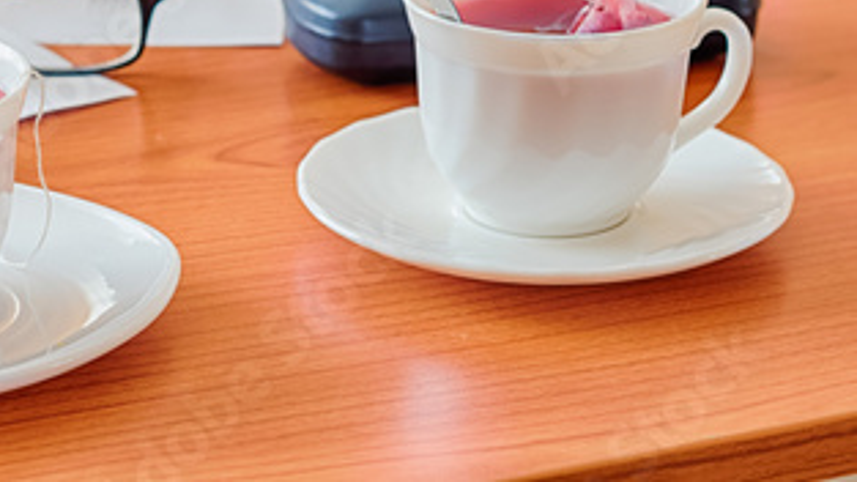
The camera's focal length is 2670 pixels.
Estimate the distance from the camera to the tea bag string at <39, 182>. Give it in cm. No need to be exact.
The tea bag string at <39, 182> sits 78 centimeters from the camera.
